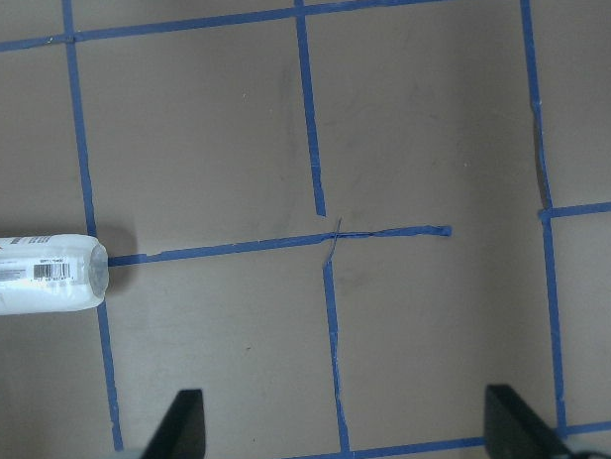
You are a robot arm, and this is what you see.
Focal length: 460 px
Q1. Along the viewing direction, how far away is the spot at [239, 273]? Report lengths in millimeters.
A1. 488

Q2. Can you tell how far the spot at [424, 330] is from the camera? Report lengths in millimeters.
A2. 491

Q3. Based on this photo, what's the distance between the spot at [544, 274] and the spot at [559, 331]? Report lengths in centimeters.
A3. 6.5

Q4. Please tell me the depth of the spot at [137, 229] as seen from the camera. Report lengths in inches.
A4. 19.1

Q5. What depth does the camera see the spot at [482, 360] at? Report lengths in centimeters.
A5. 49.3

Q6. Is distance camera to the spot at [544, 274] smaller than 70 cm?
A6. yes

